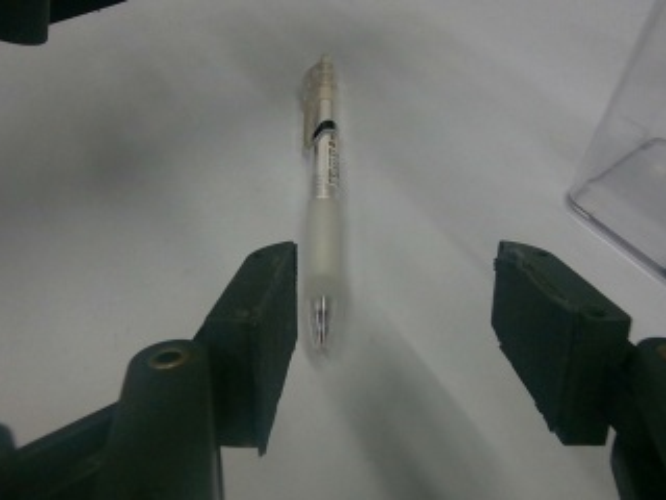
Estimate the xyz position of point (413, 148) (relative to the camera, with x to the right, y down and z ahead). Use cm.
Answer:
(3.3, -4.1, 18.4)

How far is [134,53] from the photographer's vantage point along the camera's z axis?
0.248 m

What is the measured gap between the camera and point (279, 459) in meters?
0.120

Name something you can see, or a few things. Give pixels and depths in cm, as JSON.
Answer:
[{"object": "pen", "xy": [325, 196], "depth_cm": 17.2}]

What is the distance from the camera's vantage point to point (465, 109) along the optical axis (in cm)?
19.5

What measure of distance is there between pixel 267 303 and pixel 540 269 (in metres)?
0.051

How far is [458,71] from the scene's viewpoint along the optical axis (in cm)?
21.1

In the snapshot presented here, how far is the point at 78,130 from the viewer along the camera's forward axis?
8.38 inches

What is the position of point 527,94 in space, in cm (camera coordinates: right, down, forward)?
(8.7, -6.9, 19.7)

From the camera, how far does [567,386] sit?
7.1 centimetres

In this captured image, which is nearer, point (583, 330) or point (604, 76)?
point (583, 330)

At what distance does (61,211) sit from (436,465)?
16.6 centimetres

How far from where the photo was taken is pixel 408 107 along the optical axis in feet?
0.654

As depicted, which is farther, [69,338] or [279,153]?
[279,153]

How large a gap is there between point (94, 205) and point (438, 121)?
0.144 metres

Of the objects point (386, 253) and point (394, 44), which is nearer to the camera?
point (386, 253)

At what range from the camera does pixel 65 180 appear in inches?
7.62

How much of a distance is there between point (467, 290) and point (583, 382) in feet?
0.242
